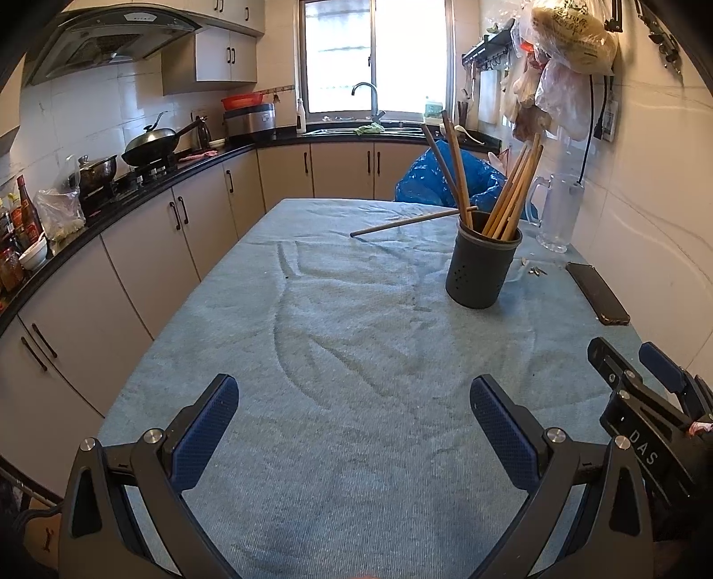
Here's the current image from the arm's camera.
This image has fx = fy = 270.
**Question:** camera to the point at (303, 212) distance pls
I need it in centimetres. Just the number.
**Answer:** 55.6

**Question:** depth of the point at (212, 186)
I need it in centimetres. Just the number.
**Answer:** 112.2

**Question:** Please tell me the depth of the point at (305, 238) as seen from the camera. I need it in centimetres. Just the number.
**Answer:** 46.3

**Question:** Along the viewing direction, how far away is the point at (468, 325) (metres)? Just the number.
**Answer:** 0.300

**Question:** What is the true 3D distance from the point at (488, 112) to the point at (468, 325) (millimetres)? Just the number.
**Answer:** 1625

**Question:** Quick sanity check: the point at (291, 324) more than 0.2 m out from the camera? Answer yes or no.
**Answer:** yes

